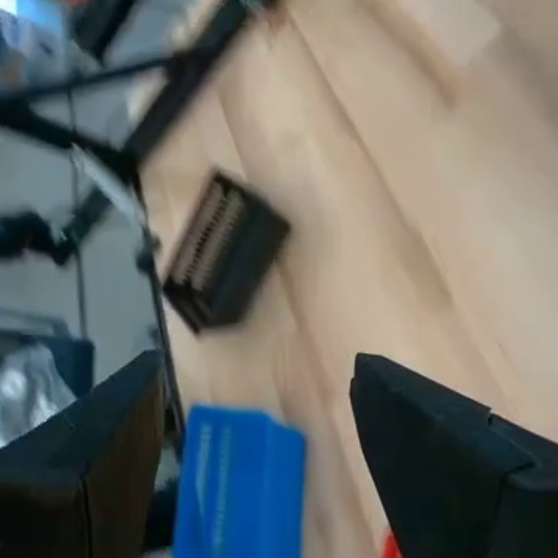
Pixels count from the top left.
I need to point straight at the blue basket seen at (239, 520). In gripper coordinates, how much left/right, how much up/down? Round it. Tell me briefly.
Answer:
You'd move 0.01 meters to the right and 0.32 meters down.
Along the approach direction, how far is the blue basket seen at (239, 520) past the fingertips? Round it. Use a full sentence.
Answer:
The approach depth from the fingertips to the blue basket seen at (239, 520) is about 0.27 meters.
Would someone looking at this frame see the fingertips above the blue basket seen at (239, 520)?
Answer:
Yes.
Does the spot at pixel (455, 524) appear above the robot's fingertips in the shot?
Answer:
No.
